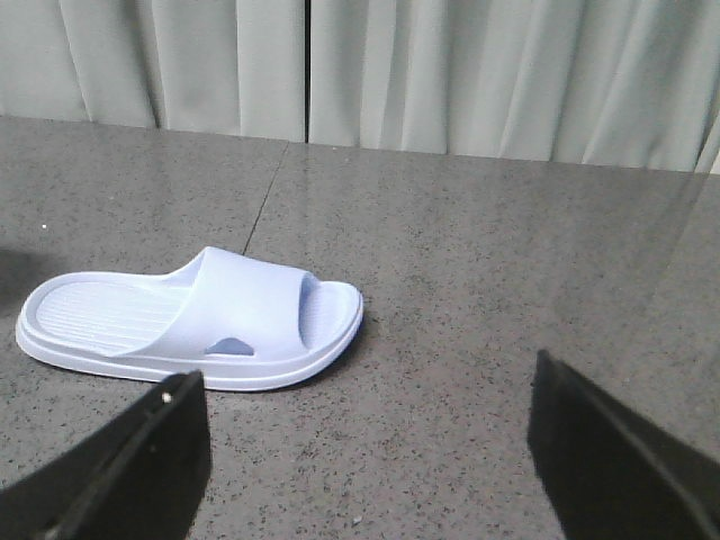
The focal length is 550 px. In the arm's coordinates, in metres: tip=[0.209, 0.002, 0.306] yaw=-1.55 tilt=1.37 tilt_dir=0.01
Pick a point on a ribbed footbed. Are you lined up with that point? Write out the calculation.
Ribbed footbed: at (104, 317)
Going straight down, the gripper lands: below the image
Offset right in the image ≈ -0.178 m
Offset up in the image ≈ 0.227 m
Image right, in the arm's axes = (cos(yaw), sin(yaw)) = (cos(-1.55), sin(-1.55)) = (0.021, -1.000)
Image up, in the arm's axes = (-sin(yaw), cos(yaw)) = (1.000, 0.021)
Move = offset right · image right + offset up · image up = -0.178 · (0.021, -1.000) + 0.227 · (1.000, 0.021) = (0.223, 0.183) m
Target = tip + move = (0.209, 0.002) + (0.223, 0.183) = (0.432, 0.185) m
Distance to move = √(0.223² + 0.183²) = 0.288 m
Lined up (within 0.02 m)? 0.288 ≥ 0.02, so no
